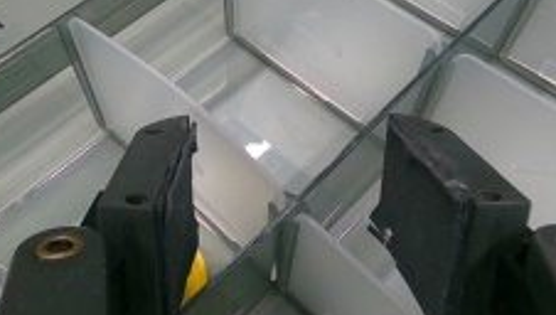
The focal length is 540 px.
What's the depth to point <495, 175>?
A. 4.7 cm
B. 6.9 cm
B
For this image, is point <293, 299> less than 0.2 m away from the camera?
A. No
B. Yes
B
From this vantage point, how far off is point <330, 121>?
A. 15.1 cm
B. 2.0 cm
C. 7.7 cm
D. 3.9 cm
A
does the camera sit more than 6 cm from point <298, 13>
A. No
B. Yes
B
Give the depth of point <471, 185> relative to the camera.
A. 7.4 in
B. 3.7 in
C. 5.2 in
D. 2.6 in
D
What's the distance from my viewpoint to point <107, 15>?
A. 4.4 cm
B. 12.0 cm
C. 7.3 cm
B
